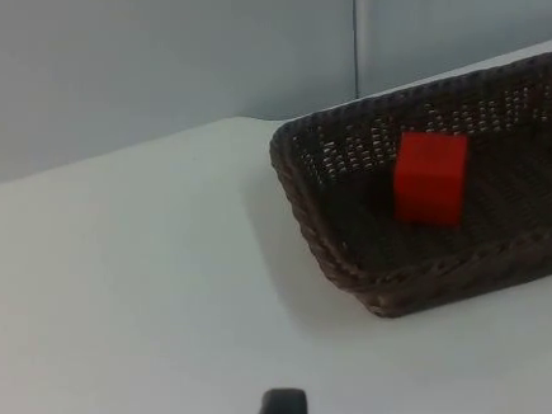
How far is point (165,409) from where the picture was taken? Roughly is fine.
52 cm
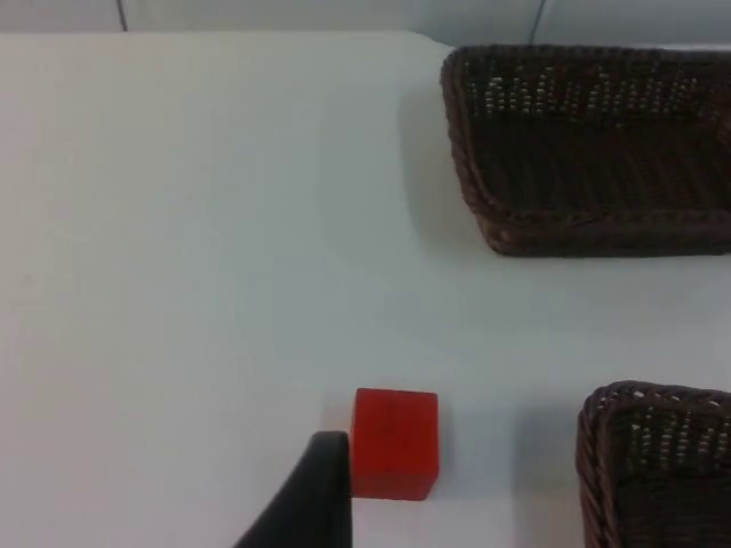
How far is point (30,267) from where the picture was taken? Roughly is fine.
49 cm
